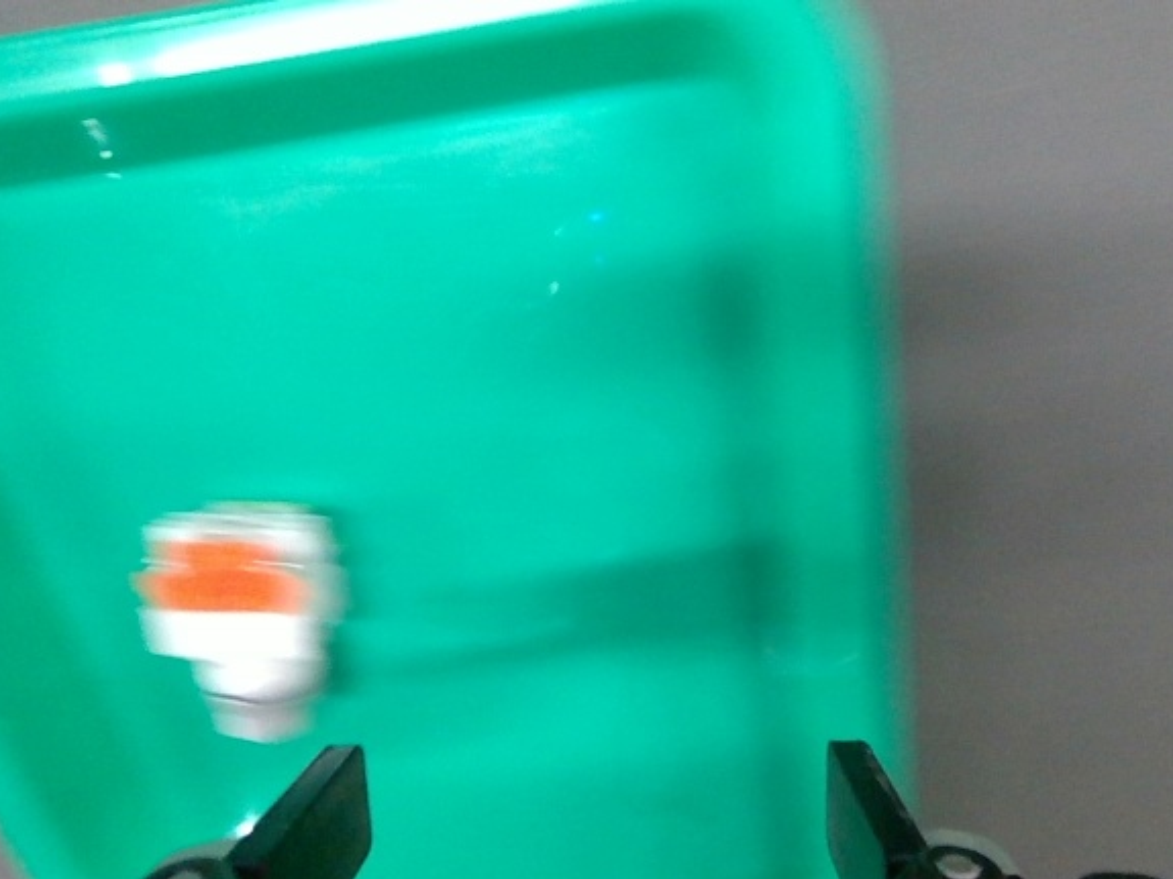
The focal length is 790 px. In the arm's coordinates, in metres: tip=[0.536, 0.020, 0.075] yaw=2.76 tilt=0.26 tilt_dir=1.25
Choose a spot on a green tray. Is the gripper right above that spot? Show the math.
Green tray: at (500, 306)
Spot straight below the gripper: (611, 608)
Offset right in the image: about -0.026 m
Offset up in the image: about 0.092 m
Image right, in the arm's axes = (cos(yaw), sin(yaw)) = (cos(2.76), sin(2.76)) = (-0.928, 0.372)
Image up, in the arm's axes = (-sin(yaw), cos(yaw)) = (-0.372, -0.928)
Move = offset right * image right + offset up * image up = -0.026 * (-0.928, 0.372) + 0.092 * (-0.372, -0.928) = (-0.010, -0.095) m
New position = tip + move = (0.536, 0.020) + (-0.010, -0.095) = (0.526, -0.075) m
Length of the move = sqrt((-0.010)^2 + (-0.095)^2) = 0.096 m
Lined up (within 0.02 m)? 0.096 >= 0.02, so no
